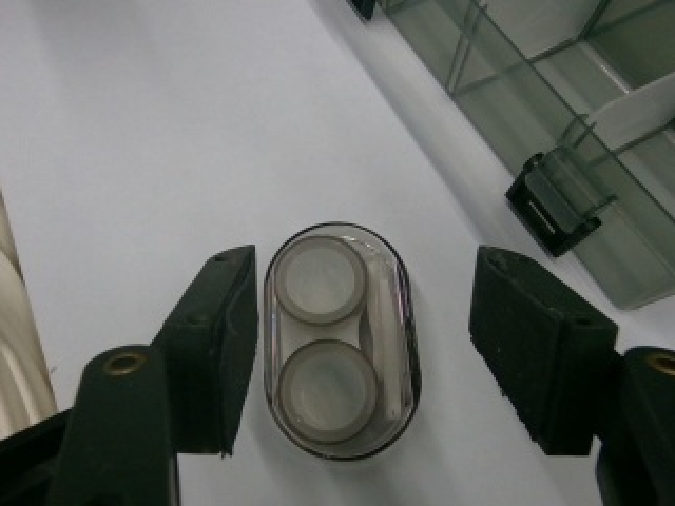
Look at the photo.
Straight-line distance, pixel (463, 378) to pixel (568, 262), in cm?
About 5.2 centimetres.
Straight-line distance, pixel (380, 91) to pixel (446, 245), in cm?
About 6.6 centimetres.
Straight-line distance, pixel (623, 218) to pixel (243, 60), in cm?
About 14.3 centimetres.
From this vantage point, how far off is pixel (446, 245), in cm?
15.1 centimetres from the camera.
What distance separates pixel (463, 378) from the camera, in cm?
13.6 centimetres.
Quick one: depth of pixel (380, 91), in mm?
Looks like 175 millimetres.
